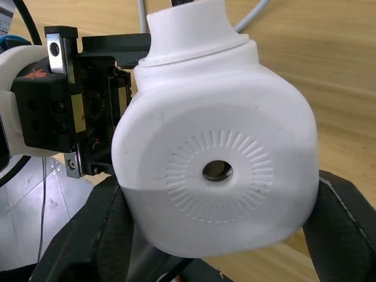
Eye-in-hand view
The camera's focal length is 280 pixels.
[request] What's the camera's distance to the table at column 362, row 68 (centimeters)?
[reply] Close to 21.8 cm.
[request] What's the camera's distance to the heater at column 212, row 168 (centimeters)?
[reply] Close to 8.0 cm.
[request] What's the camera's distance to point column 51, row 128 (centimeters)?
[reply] Close to 12.8 cm.
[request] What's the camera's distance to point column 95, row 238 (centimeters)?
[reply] Close to 6.1 cm.
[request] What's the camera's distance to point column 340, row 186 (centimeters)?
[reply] Close to 7.4 cm.
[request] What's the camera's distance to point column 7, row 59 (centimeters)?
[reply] Close to 13.0 cm.
